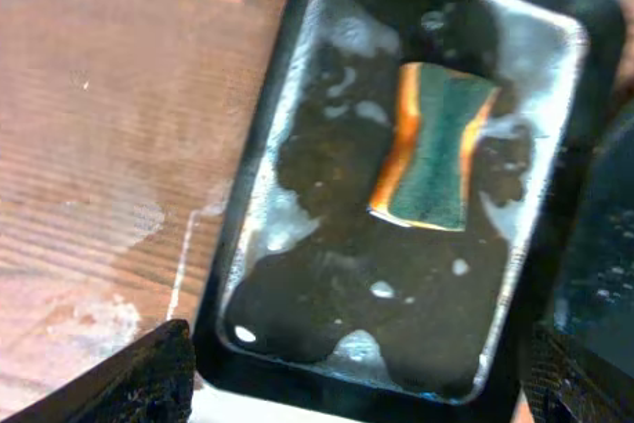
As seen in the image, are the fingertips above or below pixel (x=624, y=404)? above
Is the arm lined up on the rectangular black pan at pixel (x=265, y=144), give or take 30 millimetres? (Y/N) N
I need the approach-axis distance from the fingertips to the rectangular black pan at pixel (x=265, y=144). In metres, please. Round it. 0.18 metres
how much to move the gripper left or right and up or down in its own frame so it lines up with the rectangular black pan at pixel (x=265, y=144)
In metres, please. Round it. left by 0.05 metres / down by 0.02 metres
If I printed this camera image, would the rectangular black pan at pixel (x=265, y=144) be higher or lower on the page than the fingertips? higher
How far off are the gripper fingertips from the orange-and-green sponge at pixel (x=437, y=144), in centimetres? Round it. 17 centimetres
